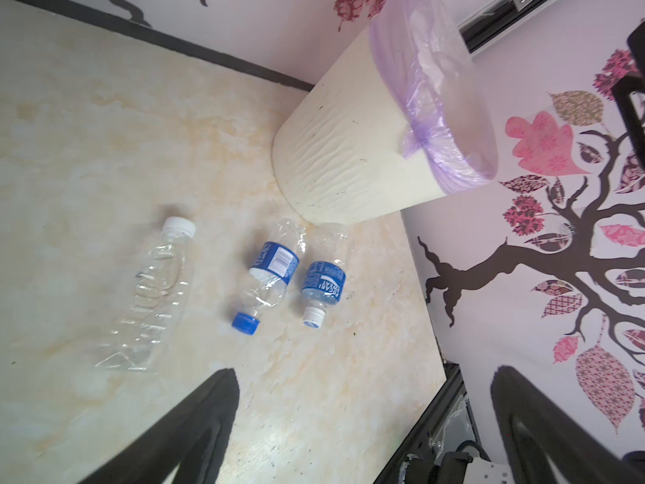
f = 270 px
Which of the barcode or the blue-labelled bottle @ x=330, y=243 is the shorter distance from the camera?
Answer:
the barcode
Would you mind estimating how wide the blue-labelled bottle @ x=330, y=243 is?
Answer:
0.062 m
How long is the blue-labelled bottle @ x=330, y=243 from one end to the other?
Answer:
0.164 m
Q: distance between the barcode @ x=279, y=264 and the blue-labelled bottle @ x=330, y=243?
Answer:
0.113 m
